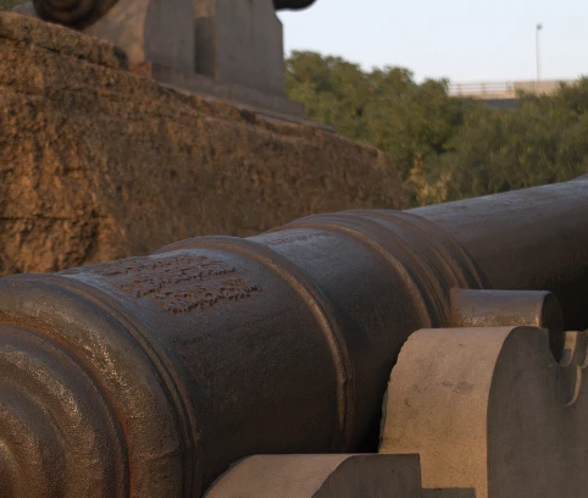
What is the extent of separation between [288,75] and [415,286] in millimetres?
27620

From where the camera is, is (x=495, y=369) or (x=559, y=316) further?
(x=559, y=316)

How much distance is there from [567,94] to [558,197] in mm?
10774

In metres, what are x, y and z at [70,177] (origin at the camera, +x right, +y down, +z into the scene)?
(-0.95, -0.30, 5.34)

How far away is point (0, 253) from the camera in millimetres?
5066

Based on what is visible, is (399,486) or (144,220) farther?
(144,220)

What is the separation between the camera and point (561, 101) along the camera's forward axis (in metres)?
15.0

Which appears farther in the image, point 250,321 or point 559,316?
point 559,316

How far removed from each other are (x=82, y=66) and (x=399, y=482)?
366 cm

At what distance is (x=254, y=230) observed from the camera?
260 inches

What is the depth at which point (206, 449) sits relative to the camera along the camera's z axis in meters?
2.38

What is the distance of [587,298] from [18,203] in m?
2.30

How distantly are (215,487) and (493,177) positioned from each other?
34.6ft

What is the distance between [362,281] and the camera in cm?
329

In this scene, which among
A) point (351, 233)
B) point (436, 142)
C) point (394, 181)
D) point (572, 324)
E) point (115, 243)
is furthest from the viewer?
point (436, 142)

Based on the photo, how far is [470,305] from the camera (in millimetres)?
3570

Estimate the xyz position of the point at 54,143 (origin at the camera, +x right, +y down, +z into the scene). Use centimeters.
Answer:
(-101, -45, 532)

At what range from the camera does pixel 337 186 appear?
25.5 feet

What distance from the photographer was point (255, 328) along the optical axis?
2693 millimetres

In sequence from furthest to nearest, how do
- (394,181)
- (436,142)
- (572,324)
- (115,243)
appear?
(436,142) → (394,181) → (115,243) → (572,324)

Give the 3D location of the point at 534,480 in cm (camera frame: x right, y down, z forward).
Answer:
(62, 60, 325)

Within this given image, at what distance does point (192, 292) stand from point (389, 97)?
834 inches

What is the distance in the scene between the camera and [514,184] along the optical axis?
12.4 m
